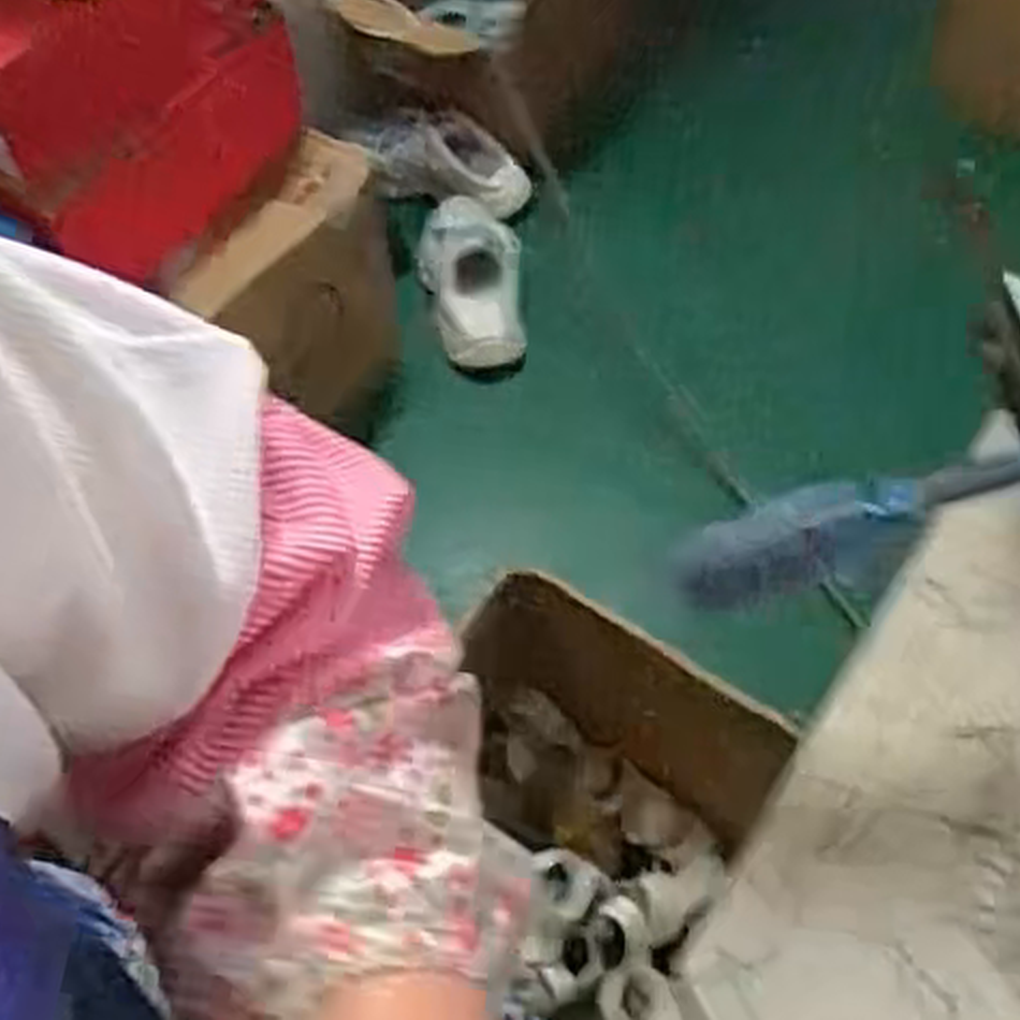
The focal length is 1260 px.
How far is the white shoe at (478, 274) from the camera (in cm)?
146.5
